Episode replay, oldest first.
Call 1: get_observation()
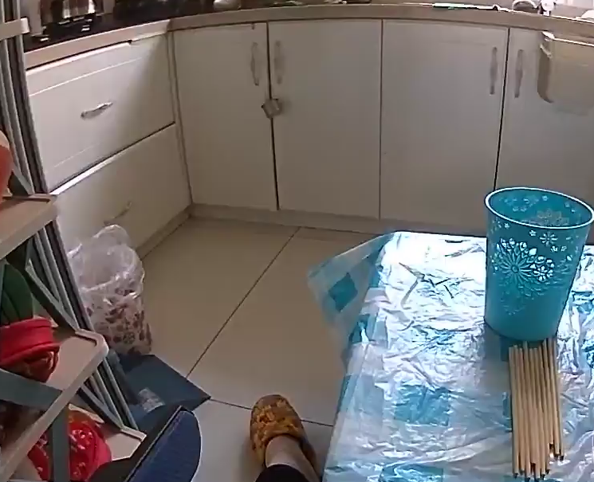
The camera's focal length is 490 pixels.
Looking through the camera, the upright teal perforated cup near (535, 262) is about 1.6 feet away.
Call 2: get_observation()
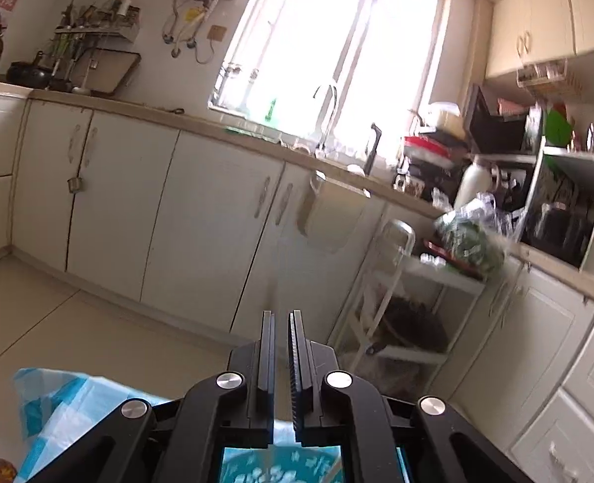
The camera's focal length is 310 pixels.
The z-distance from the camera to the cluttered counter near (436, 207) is 3.4 feet.
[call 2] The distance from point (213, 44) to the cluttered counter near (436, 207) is 4.3 feet.
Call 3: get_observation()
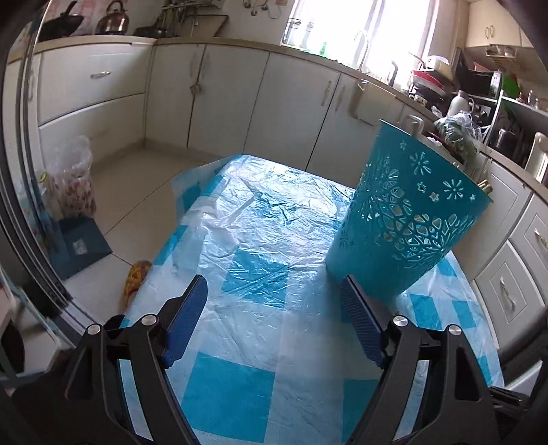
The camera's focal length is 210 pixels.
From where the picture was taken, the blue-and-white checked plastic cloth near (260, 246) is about 0.7 feet away.
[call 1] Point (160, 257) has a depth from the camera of 5.5 feet.
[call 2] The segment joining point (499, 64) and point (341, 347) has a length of 5.5 feet.
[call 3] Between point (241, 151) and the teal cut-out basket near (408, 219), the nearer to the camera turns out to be the teal cut-out basket near (408, 219).
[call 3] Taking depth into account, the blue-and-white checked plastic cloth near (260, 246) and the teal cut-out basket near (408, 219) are 0.5 feet apart.
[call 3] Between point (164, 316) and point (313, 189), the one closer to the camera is point (164, 316).
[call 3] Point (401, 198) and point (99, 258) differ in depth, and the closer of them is point (401, 198).
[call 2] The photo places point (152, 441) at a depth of 0.2 feet.
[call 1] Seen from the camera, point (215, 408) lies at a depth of 3.5 feet.
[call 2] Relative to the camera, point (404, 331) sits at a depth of 3.2 feet.
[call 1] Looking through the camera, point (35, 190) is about 2.0 feet away.
